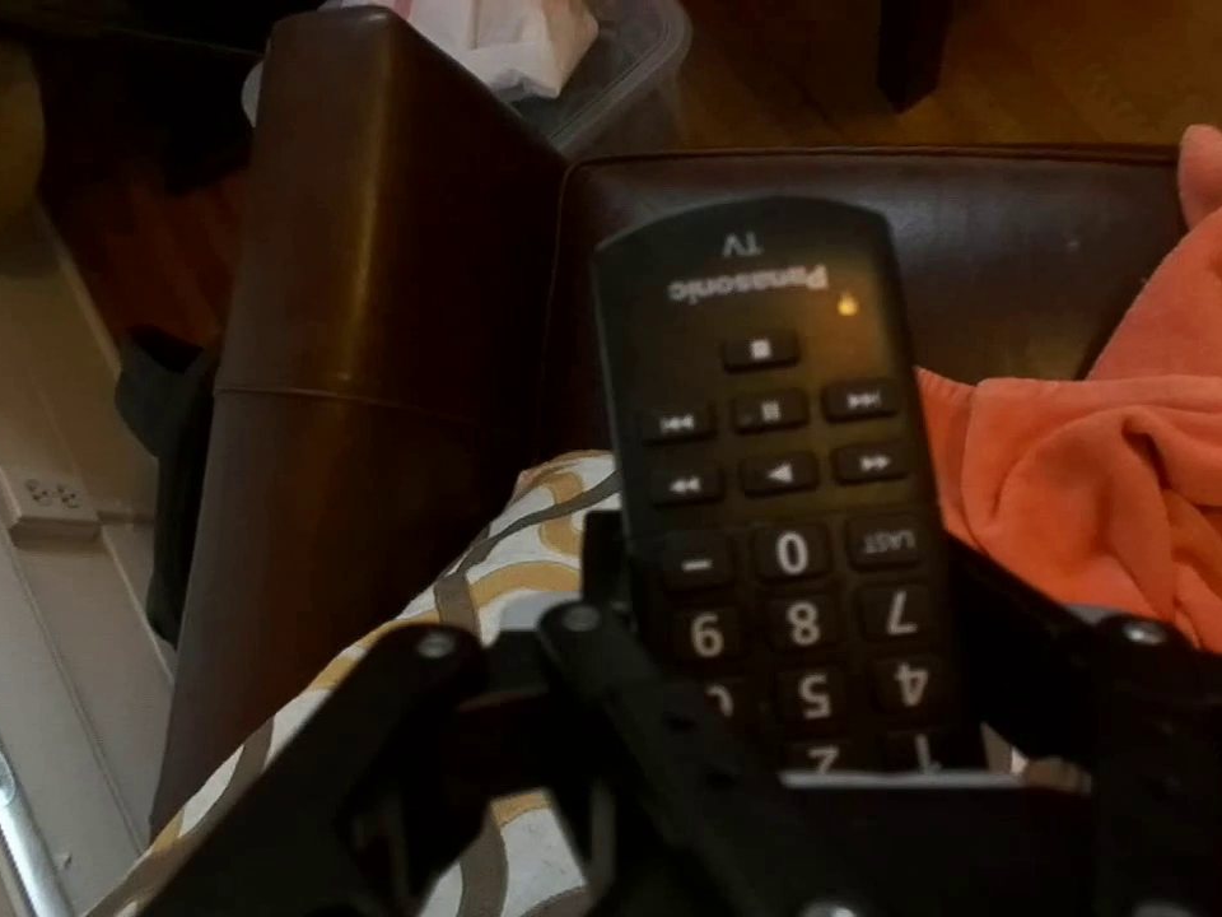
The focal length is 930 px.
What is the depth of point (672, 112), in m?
1.031
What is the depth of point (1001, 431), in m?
0.533
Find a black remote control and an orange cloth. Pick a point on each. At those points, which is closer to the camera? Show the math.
Black remote control: pixel (782, 526), depth ~ 13.8 cm
Orange cloth: pixel (1110, 473), depth ~ 49.3 cm
Compare the depths: 13.8 < 49.3
Closer: black remote control
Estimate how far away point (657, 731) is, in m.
0.093
